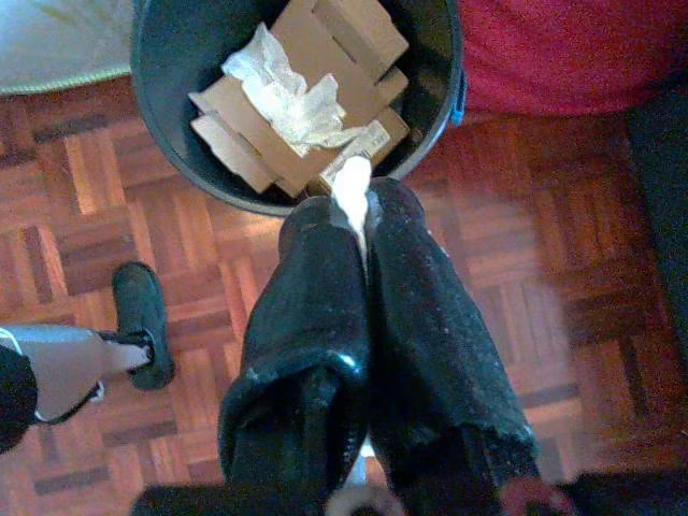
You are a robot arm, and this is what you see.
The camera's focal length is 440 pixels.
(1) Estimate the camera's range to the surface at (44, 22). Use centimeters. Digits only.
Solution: 52.8
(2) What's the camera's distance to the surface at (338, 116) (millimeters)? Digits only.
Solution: 539
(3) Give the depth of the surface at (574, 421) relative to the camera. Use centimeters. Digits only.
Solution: 67.5
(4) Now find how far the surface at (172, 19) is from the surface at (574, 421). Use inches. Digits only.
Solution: 30.4
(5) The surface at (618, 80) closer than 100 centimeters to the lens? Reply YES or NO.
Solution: YES
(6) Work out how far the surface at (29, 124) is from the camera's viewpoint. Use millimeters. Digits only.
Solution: 698
